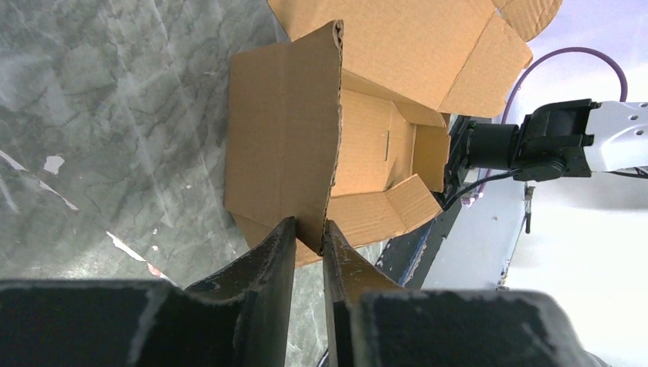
Tell me how far into the scene the point at (185, 110) sits, measured from the camera. 17.7 cm.
Say the depth of the point at (435, 170). 35.0 cm.
Tell which is farther away: the point at (294, 95) or the point at (179, 191). The point at (179, 191).
Determine the distance from the point at (179, 191) to the point at (435, 170). 25.9 cm.
Need to know the nearer one: the point at (244, 35) or the point at (629, 331). The point at (244, 35).
What's the z-distance of the point at (212, 122) from the camera? 18.9 cm.
